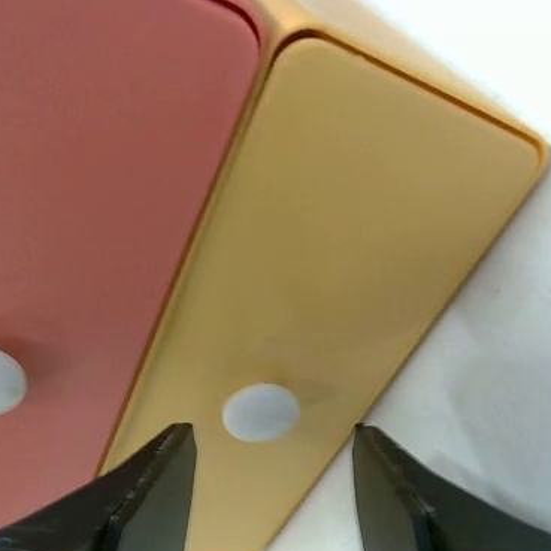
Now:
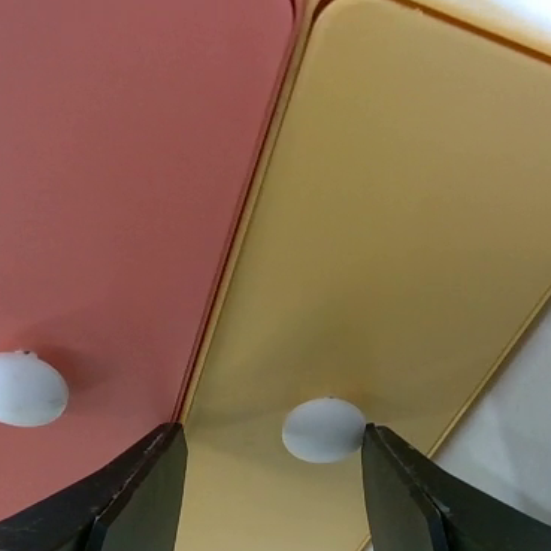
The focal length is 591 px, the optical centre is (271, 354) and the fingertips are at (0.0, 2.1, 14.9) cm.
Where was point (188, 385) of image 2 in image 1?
[138, 374]
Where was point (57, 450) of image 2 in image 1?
[9, 440]
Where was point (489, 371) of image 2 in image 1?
[402, 355]
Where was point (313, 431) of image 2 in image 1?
[250, 413]
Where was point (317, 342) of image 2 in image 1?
[260, 333]
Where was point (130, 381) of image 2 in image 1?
[87, 372]
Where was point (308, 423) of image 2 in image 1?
[246, 406]
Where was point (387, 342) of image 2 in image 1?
[320, 332]
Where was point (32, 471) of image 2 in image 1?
out of view
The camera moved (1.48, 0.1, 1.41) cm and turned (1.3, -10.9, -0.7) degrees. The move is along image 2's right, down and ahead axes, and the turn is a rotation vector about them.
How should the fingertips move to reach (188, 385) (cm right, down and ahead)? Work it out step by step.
In image 1: (138, 374)
Lens distortion: small
With the camera's turn undone = (138, 374) rotated by (-1.3, 10.9, 0.7) degrees = (252, 386)
Parallax in x = 252 − 188 = 64 px
Pixels from centre = 252 − 271 = -19 px
Depth = (focal length × move right − pixels from centre × move ahead) / parallax = (591 × 1.48 − (-19) × 1.41) / 64 = (874.68 − (-26.79)) / 64 = 901.47 / 64 = 14.1 cm
Right of the camera = (x − centre x) × depth / focal length = (188 − 271) × 14.1 / 591 = -2.0 cm
Down from the camera = (y − centre y) × depth / focal length = (385 − 354) × 14.1 / 591 = 0.7 cm
From the fingertips = (right, down, depth) − fingertips = (-2.0, 0.7, 14.1) − (0.0, 2.1, 14.9) = (-2.0, -1.4, -0.8) cm
Between the fingers? maybe
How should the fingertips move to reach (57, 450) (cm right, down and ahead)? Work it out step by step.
In image 1: (9, 440)
Lens distortion: small
With the camera's turn undone = (9, 440) rotated by (-1.3, 10.9, 0.7) degrees = (133, 446)
Parallax in x = 133 − 57 = 76 px
Pixels from centre = 133 − 271 = -138 px
Depth = (focal length × move right − pixels from centre × move ahead) / parallax = (591 × 1.48 − (-138) × 1.41) / 76 = (874.68 − (-194.58)) / 76 = 1069.26 / 76 = 14.1 cm
Right of the camera = (x − centre x) × depth / focal length = (57 − 271) × 14.1 / 591 = -5.1 cm
Down from the camera = (y − centre y) × depth / focal length = (450 − 354) × 14.1 / 591 = 2.3 cm
From the fingertips = (right, down, depth) − fingertips = (-5.1, 2.3, 14.1) − (0.0, 2.1, 14.9) = (-5.1, 0.2, -0.8) cm
Between the fingers? no
